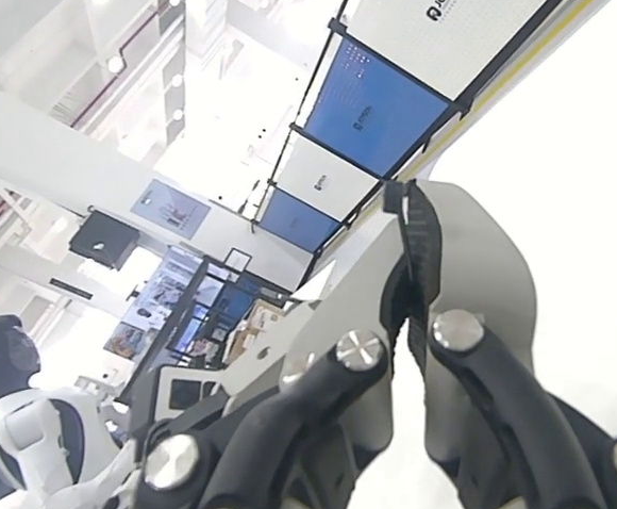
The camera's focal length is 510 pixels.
(1) is the camera less than 13 feet away from the spot at pixel (503, 76)
True or false?
Solution: True
(2) What is the direct line distance between the spot at pixel (468, 414) and the spot at pixel (99, 81)? Report lengths in feet. Tell me briefly.
Solution: Looks like 25.6 feet.
(3) Distance of the spot at pixel (254, 263) from the lens? Report lengths in feet. Tell me briefly.
Solution: 17.9 feet from the camera.
(4) Which one is deeper in the image, the spot at pixel (468, 414) or the spot at pixel (156, 45)? Tell me briefly.
Solution: The more distant is the spot at pixel (156, 45).
(5) What distance separates the spot at pixel (229, 64) from the camera? Report lengths in feet. Tell me briefly.
Solution: Depth: 22.9 feet.
(6) the depth at the spot at pixel (53, 28)? Report lengths in feet. Tell me briefly.
Solution: Depth: 20.9 feet.
